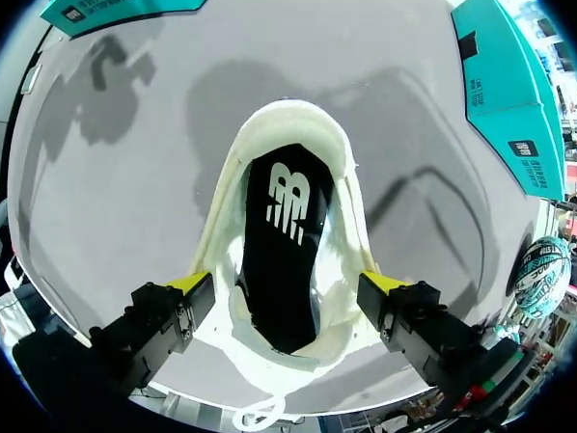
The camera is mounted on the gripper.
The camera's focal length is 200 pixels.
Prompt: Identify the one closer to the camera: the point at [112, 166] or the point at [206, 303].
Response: The point at [206, 303]

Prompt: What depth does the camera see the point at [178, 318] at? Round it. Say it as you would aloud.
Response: Seven centimetres

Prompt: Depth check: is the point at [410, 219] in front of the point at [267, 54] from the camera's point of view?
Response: No

